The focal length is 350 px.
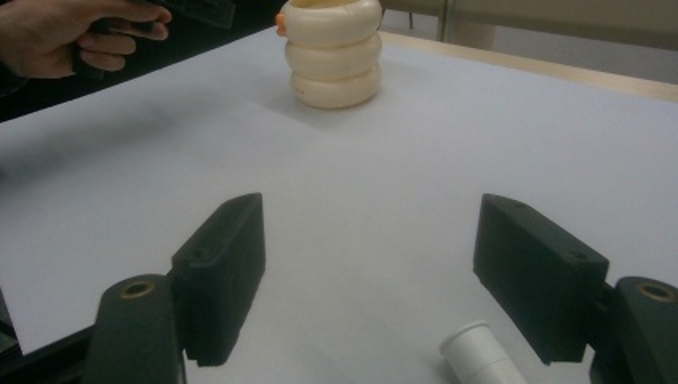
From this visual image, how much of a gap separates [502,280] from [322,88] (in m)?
0.308

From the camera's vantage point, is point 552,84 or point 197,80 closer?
point 552,84

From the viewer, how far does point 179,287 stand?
0.067 meters

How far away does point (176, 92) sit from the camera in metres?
0.449

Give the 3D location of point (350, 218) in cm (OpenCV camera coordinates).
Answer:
(0.9, 1.9, 25.4)

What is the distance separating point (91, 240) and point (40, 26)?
0.178 metres

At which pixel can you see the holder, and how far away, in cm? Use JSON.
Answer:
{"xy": [333, 50], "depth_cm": 33.5}

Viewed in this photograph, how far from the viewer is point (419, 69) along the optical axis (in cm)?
44.1

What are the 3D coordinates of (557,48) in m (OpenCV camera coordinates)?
(1.314, -0.858, 2.071)

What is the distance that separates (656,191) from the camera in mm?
249

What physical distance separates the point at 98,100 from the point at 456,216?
0.462 metres

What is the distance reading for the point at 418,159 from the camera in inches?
11.81

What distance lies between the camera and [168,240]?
25.1cm

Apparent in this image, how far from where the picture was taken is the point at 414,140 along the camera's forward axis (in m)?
0.323

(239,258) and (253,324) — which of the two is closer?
(239,258)

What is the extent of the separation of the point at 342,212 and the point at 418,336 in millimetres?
105

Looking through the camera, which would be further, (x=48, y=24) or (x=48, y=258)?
(x=48, y=24)

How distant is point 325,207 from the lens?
0.265 metres
